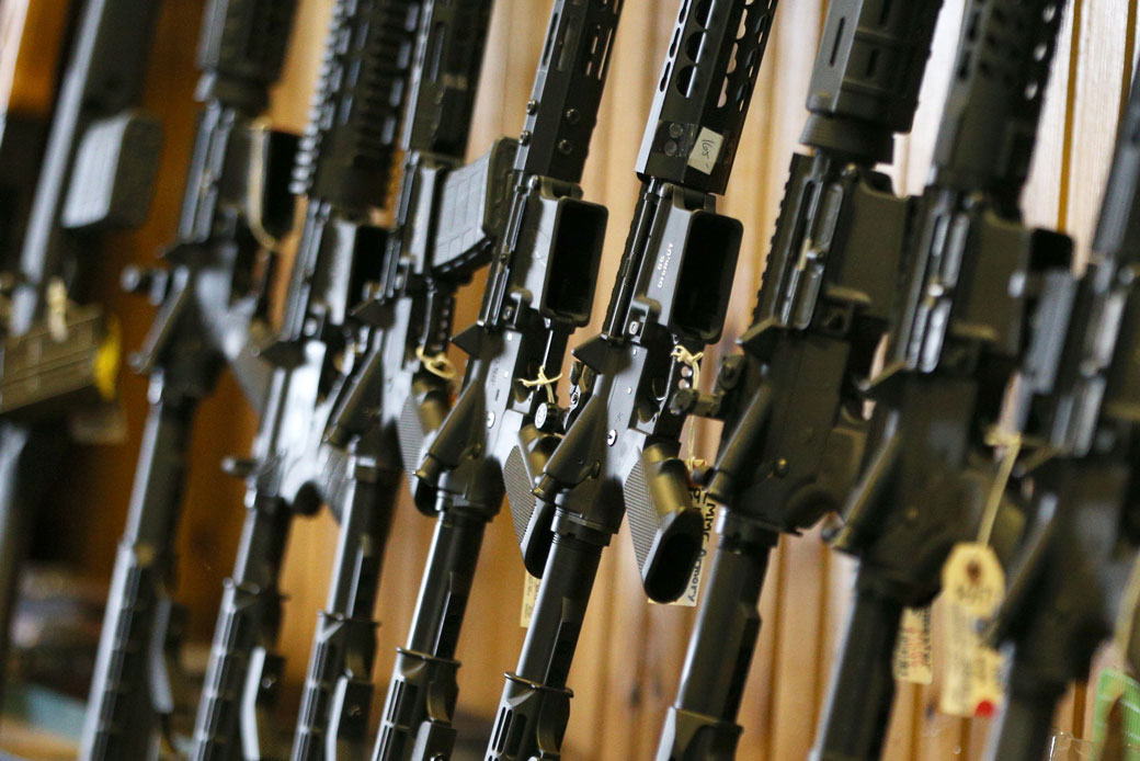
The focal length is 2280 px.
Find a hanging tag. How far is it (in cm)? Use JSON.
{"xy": [966, 631], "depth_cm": 115.1}
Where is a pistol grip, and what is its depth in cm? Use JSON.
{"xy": [662, 523], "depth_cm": 129.3}
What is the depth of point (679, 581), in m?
1.317
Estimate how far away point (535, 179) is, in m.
1.453
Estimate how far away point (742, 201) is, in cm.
159.1
